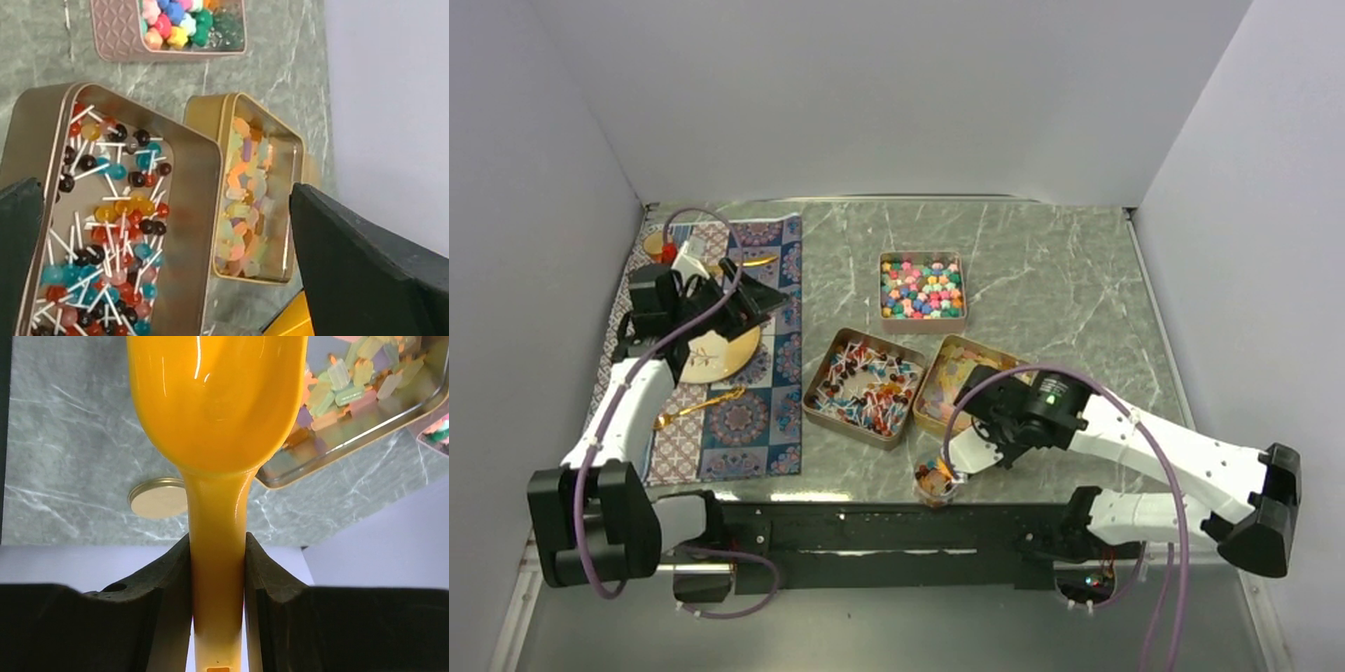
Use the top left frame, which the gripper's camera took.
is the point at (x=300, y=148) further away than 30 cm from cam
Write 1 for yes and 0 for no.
1
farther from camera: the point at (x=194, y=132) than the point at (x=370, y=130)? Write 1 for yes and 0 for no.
0
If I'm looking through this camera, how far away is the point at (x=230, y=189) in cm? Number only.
54
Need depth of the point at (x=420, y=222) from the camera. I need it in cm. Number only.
88
